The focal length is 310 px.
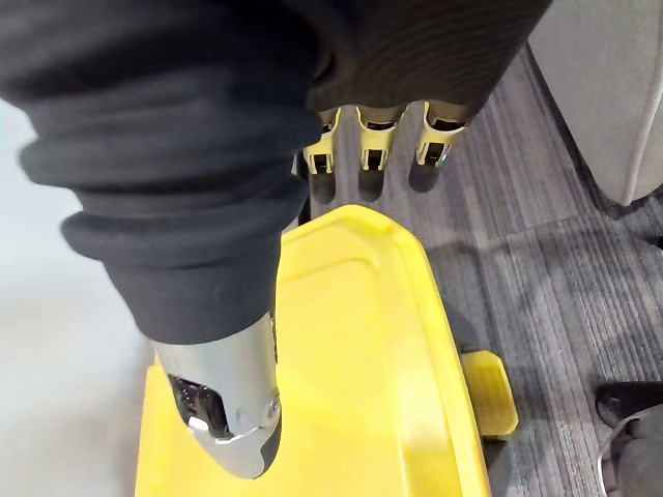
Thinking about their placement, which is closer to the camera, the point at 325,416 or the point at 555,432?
the point at 325,416

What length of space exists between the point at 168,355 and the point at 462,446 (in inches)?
6.17

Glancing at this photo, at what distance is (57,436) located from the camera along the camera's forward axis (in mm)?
320

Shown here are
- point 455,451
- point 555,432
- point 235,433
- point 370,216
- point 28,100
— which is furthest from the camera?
point 555,432

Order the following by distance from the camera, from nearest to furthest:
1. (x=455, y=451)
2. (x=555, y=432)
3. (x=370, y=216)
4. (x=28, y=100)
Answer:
(x=28, y=100)
(x=455, y=451)
(x=370, y=216)
(x=555, y=432)

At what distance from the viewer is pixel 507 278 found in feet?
1.81

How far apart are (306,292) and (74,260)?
0.31m

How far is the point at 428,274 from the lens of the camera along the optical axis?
195 mm

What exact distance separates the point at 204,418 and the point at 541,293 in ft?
1.95

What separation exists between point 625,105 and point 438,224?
377 mm

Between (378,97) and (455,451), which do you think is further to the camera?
(455,451)

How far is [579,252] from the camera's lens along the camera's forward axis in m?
0.51

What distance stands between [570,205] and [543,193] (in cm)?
4.6

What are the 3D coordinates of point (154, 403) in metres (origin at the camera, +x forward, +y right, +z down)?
(0.309, -0.166, 0.141)

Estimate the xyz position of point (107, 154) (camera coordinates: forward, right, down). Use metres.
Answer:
(0.043, -0.030, -0.014)

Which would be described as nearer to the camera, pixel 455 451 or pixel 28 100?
pixel 28 100

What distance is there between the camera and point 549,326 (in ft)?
1.65

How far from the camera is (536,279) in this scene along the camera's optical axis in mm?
529

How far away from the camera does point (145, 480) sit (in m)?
0.28

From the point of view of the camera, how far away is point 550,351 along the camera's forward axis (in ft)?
1.62

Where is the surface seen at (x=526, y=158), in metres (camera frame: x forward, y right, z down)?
(0.584, 0.375, -0.186)

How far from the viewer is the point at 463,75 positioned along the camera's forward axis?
0.227ft

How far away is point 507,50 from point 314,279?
0.20 m
